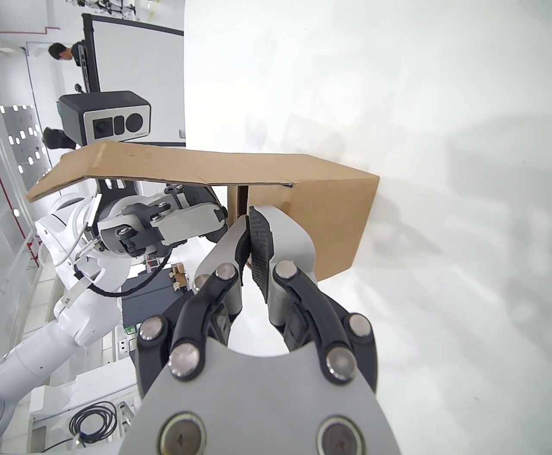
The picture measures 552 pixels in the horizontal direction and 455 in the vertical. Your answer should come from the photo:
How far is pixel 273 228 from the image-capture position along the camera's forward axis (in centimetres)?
9.7

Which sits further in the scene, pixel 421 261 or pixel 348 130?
pixel 348 130

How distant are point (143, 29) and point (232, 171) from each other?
0.79 m

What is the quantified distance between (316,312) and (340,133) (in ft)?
0.48

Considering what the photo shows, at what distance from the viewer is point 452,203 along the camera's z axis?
10.8 centimetres

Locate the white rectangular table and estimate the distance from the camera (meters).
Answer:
[388,85], 0.126 meters

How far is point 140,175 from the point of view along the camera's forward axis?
0.08 m

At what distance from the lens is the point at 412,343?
0.456ft

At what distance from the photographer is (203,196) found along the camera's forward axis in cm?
15.7

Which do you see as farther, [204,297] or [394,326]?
[394,326]

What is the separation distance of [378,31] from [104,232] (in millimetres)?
253

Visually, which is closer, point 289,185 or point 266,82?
point 289,185

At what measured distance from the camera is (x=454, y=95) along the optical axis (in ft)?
0.32

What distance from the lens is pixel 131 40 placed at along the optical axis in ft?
1.88

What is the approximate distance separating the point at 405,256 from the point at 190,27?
562 mm

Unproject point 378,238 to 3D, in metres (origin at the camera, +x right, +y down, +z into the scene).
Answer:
(0.084, 0.014, 0.152)

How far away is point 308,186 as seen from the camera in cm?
11.3

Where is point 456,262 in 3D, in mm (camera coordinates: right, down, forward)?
(109, 24, 111)
